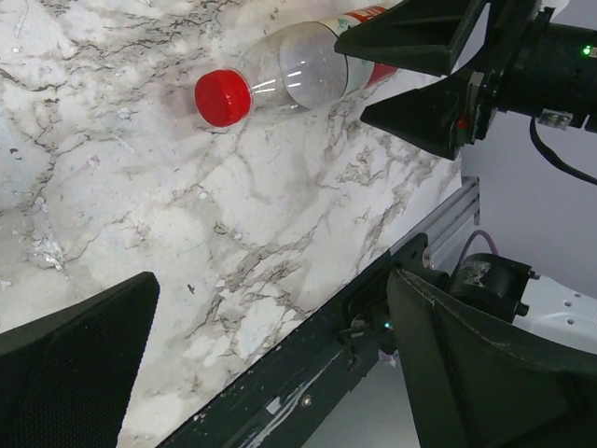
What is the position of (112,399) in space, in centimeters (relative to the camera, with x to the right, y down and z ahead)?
(-5.2, 4.9, 11.1)

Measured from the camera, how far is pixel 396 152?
0.48 metres

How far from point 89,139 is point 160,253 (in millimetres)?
81

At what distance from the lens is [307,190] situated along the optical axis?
366mm

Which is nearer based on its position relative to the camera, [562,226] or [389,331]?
[389,331]

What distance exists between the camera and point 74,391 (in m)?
0.09

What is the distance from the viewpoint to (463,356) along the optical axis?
89 millimetres

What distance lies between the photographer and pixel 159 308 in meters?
0.26

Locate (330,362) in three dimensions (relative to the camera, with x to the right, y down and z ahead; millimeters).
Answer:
(33, 145, 422)

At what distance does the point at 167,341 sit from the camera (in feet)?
0.89

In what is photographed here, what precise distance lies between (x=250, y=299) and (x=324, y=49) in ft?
0.64

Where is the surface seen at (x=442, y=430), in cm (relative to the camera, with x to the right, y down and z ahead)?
(3.6, 5.1, 10.0)

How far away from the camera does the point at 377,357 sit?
0.50 metres

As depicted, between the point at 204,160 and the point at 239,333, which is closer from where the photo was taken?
the point at 204,160

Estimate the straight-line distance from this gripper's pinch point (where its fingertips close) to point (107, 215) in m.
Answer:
0.13

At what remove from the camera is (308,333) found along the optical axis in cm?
39.3

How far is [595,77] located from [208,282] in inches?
10.83

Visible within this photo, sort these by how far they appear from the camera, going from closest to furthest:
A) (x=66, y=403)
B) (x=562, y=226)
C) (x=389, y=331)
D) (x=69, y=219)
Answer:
(x=66, y=403) < (x=69, y=219) < (x=389, y=331) < (x=562, y=226)

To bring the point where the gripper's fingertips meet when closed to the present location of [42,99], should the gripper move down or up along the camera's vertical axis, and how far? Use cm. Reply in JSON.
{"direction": "up", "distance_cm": 8.3}

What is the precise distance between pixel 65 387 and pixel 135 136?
181mm

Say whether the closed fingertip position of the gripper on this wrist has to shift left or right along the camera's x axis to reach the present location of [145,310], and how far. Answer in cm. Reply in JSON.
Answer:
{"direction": "left", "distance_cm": 4.2}

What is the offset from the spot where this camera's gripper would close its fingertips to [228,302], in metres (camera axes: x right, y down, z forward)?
(-0.044, 0.040, 0.160)

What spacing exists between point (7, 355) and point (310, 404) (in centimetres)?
36.8

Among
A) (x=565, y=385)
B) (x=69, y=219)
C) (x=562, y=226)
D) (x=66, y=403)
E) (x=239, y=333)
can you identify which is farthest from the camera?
(x=562, y=226)

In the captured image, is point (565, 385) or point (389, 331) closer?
point (565, 385)

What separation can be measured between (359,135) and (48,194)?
298mm

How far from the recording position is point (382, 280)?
0.48m
